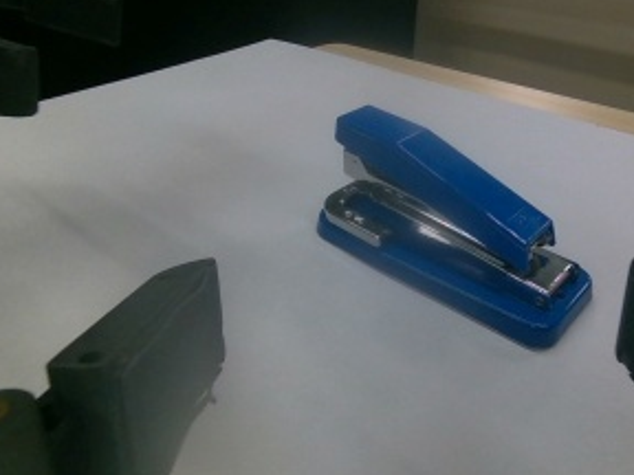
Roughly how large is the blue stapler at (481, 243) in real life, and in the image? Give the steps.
Actual size ≈ 13.0 cm
Edges: (344, 166), (586, 302)
Size in the image = √((586 - 344)² + (302 - 166)²) = 278 px
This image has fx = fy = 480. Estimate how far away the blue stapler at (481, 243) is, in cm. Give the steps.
Depth = focal length · actual size / size in the image = 480 · 13.0 / 278 = 22.4 cm
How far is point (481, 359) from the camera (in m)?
0.18
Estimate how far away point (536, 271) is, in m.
0.19
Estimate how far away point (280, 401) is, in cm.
17.1
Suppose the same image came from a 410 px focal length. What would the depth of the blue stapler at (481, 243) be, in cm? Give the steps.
Depth = focal length · actual size / size in the image = 410 · 13.0 / 278 = 19.2 cm
